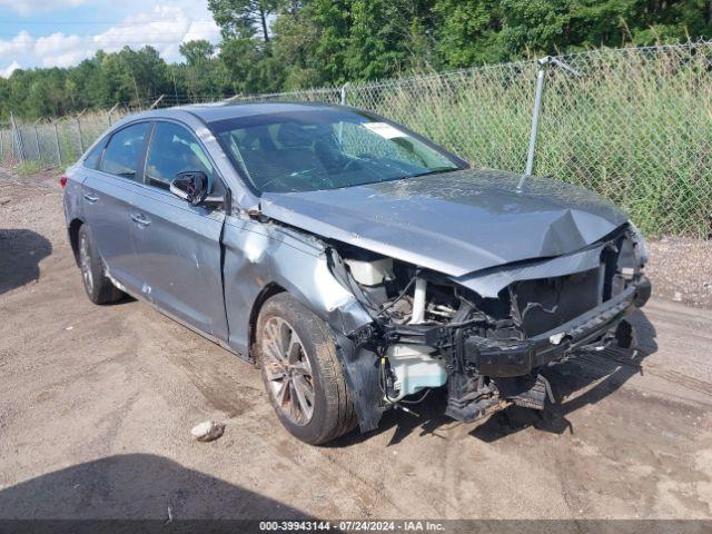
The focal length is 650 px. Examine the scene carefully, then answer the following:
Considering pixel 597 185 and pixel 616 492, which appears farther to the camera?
pixel 597 185

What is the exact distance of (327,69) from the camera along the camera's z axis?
123ft

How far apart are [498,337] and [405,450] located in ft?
3.00

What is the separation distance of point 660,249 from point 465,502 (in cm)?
467

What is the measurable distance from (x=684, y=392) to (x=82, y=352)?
427 centimetres

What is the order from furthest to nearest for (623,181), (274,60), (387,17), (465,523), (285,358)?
(274,60), (387,17), (623,181), (285,358), (465,523)

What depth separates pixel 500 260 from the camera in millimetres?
2824

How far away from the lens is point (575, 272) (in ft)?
10.1

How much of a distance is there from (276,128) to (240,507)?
2.42 m

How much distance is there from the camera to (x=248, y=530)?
9.52 feet

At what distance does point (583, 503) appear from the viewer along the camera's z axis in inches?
116

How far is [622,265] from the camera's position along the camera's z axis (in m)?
3.66

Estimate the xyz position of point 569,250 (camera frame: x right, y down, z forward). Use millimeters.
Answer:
(1010, -76, 3096)

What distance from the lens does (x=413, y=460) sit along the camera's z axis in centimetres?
335

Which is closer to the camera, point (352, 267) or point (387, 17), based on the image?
point (352, 267)

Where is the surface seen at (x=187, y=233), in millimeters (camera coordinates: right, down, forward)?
(-1068, -215, 4141)

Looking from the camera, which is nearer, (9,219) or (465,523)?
(465,523)

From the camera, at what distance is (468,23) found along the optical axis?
86.0 ft

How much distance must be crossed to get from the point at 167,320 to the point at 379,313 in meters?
3.13

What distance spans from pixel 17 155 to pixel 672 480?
95.9ft

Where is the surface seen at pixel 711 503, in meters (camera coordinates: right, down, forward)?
(1.59, 1.06, 2.92)

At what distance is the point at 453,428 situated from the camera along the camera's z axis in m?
3.60

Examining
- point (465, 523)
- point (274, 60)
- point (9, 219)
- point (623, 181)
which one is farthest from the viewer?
point (274, 60)
